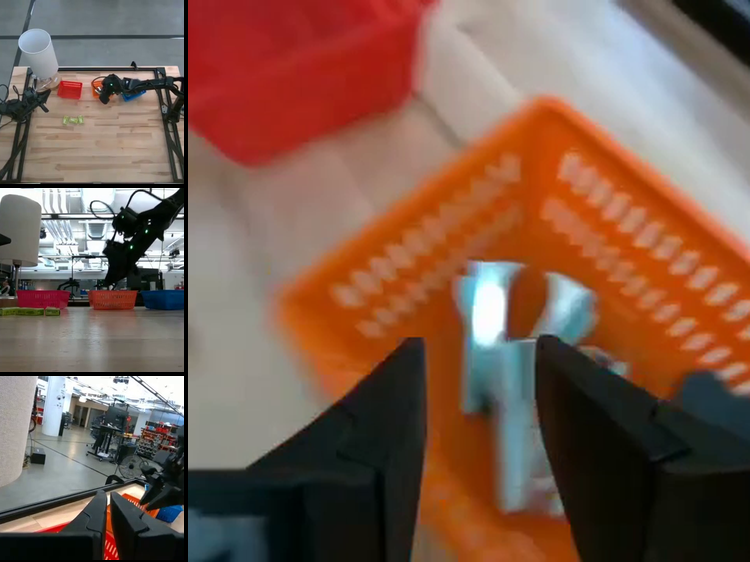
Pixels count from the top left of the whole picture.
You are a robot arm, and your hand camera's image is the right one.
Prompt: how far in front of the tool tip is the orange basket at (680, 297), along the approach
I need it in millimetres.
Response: Approx. 62 mm.

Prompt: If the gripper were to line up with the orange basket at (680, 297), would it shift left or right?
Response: Right!

